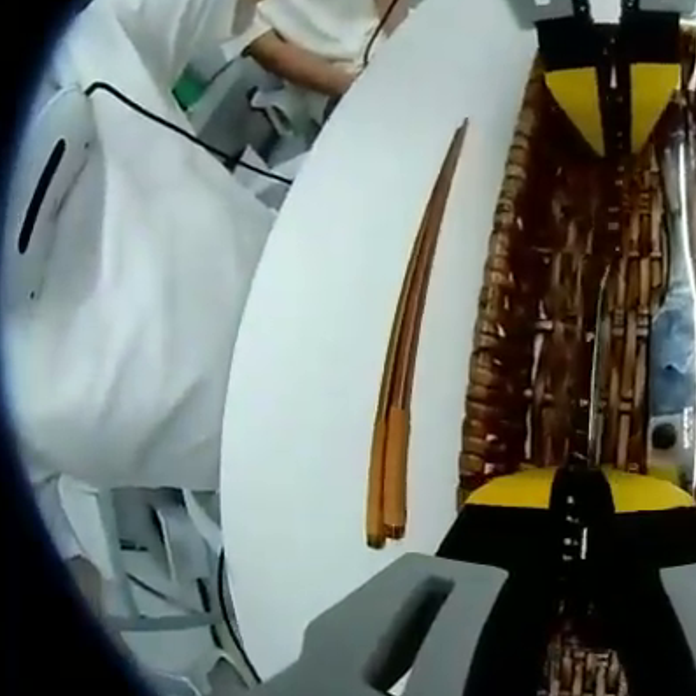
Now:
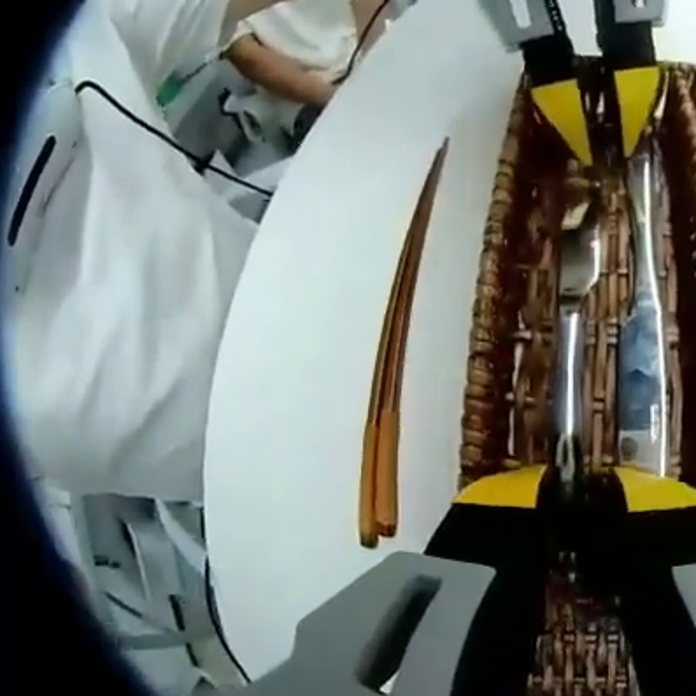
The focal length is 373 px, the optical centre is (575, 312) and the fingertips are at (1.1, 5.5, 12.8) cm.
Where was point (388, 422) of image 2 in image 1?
[397, 419]
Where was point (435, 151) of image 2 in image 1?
[454, 131]
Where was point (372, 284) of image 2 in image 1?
[389, 264]
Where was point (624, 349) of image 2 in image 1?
[656, 343]
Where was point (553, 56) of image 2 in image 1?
[570, 40]
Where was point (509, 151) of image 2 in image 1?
[525, 123]
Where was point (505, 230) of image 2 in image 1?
[518, 209]
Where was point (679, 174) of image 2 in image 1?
out of view
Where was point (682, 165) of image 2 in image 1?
out of view
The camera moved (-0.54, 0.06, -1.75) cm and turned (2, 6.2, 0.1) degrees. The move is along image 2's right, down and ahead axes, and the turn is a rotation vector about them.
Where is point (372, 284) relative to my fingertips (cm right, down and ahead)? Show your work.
Same point in image 1: (389, 264)
Lens distortion: too large to triangulate
Depth by eye ~ 17.7 cm
Right of the camera ~ -10.8 cm
Down from the camera ~ -1.4 cm
Offset = (right, down, depth) - fingertips = (-10.8, -1.4, 17.7) - (1.1, 5.5, 12.8) = (-11.9, -6.9, 4.9) cm
Between the fingers? no
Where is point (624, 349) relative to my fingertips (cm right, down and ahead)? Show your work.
Same point in image 1: (656, 343)
Lens distortion: small
Corrected for the turn = (656, 343) rotated by (-2, -6.2, -0.1) degrees = (615, 355)
Parallax in x = 615 - 624 = -9 px, too small to triangulate
Depth by eye ~ 15.4 cm
Right of the camera = (x - centre x) * depth / focal length = (624 - 575) * 15.4 / 373 = 2.0 cm
Down from the camera = (y - centre y) * depth / focal length = (349 - 312) * 15.4 / 373 = 1.5 cm
Offset = (right, down, depth) - fingertips = (2.0, 1.5, 15.4) - (1.1, 5.5, 12.8) = (0.9, -4.0, 2.6) cm
Between the fingers? no
